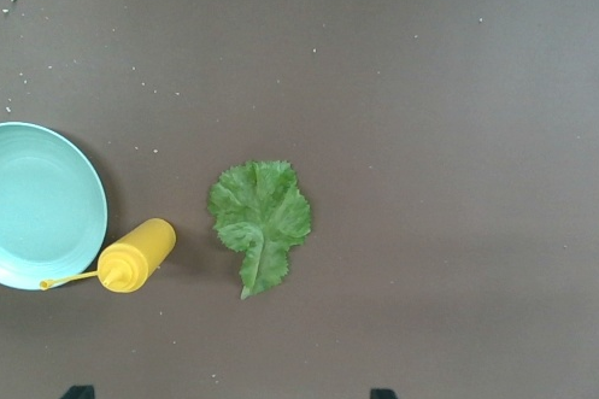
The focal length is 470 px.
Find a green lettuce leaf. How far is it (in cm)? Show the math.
Pixel: (258, 206)
Opposite edges: (241, 165), (284, 275)
Apparent span = sqrt((284 - 241)^2 + (275 - 165)^2) = 118 px
True span: about 14.1 cm
Distance = focal length * true span / apparent span = 470 * 14.1 / 118 = 56.2 cm
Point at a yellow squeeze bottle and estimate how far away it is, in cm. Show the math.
Pixel: (127, 263)
Opposite edges: (103, 251), (126, 292)
Apparent span = sqrt((126 - 103)^2 + (292 - 251)^2) = 47 px
True span: about 4.3 cm
Distance = focal length * true span / apparent span = 470 * 4.3 / 47 = 43.0 cm
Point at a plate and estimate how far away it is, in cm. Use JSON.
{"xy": [22, 192], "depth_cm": 55.5}
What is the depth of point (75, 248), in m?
0.56
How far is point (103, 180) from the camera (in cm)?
55.6
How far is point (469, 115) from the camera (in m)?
0.53
